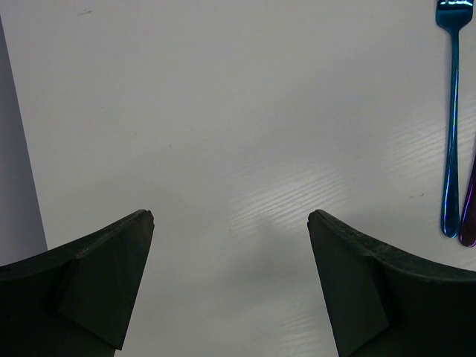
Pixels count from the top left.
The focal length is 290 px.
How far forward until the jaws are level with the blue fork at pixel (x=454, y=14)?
15.6cm

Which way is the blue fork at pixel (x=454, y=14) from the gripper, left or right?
Right

